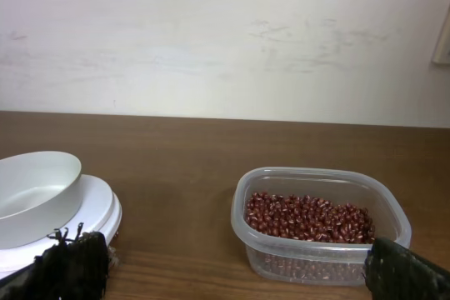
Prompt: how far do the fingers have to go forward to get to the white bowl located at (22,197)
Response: 19.0 centimetres

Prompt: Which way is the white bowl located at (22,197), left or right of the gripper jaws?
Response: left

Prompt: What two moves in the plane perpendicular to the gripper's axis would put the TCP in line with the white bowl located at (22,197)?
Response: 25.8 centimetres to the left and 11.2 centimetres down

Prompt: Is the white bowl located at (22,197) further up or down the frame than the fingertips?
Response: up

